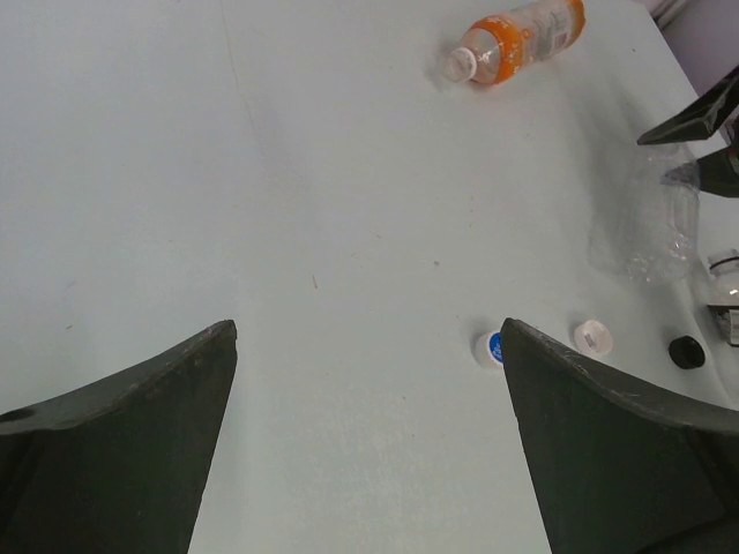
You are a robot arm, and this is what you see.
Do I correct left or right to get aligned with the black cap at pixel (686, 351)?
right
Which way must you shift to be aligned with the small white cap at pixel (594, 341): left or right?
right
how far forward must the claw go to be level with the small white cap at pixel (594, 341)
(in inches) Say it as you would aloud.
five inches
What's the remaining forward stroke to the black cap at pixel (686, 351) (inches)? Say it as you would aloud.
five inches
